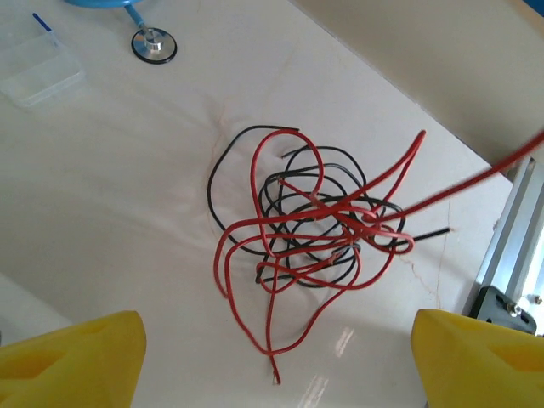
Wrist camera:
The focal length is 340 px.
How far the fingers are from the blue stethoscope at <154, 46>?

34.4 cm

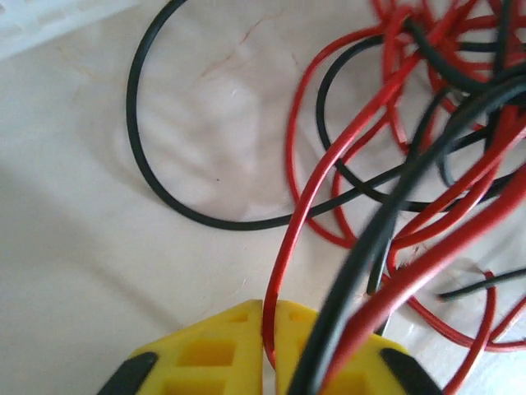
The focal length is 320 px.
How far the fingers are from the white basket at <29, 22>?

11.1 cm

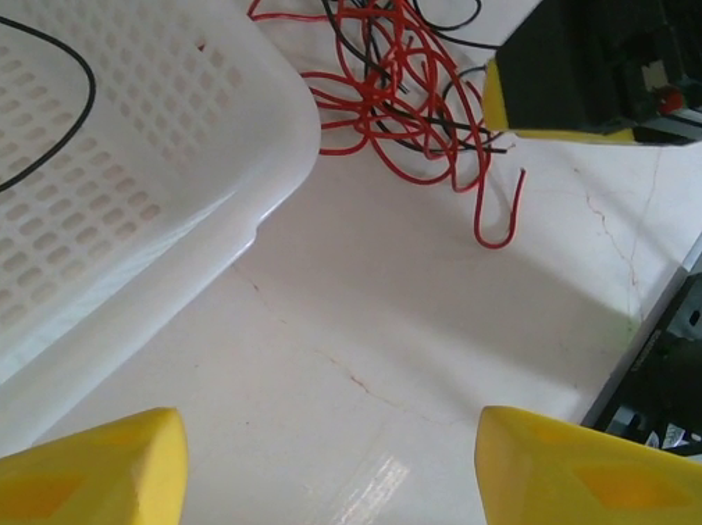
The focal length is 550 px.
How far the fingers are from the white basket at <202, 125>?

18.7 cm

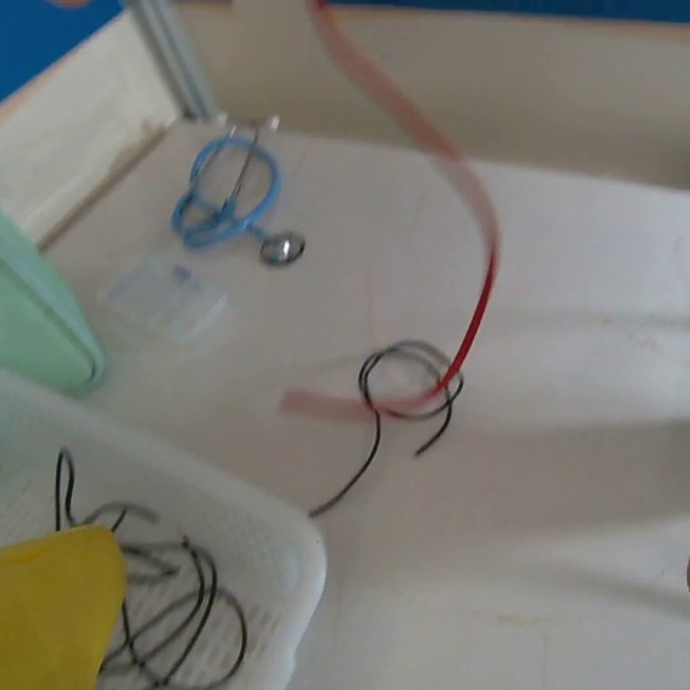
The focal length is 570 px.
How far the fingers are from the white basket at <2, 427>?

44.5 cm

